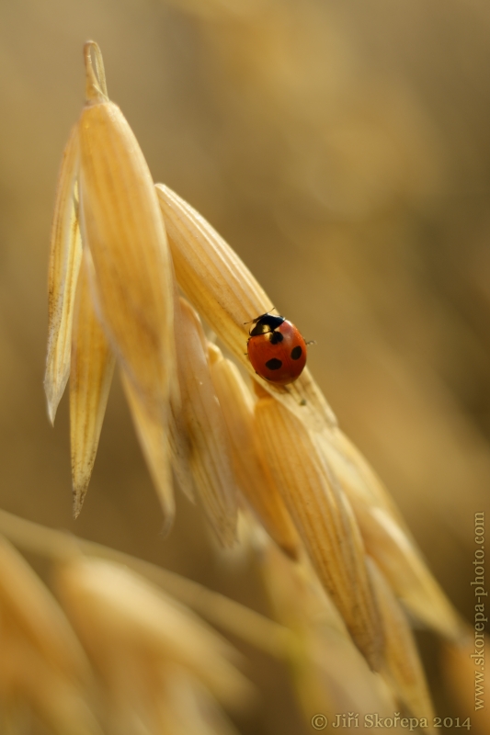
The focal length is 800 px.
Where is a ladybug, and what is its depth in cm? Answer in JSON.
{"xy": [276, 349], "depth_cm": 5.7}
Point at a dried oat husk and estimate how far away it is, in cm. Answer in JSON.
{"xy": [115, 277], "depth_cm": 4.9}
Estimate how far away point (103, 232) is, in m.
0.049
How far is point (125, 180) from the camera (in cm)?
4.9
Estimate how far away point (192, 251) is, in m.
0.054
